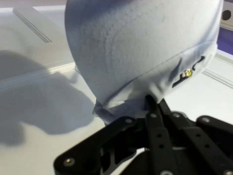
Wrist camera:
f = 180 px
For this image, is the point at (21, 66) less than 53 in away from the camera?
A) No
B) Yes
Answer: B)
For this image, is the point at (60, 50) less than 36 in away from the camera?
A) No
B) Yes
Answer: B)
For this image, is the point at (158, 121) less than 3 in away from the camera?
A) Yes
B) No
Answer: B)
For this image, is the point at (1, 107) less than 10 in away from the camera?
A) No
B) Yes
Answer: A)
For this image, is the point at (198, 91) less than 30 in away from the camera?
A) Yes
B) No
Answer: A)
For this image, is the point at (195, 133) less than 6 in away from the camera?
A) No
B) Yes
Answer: B)
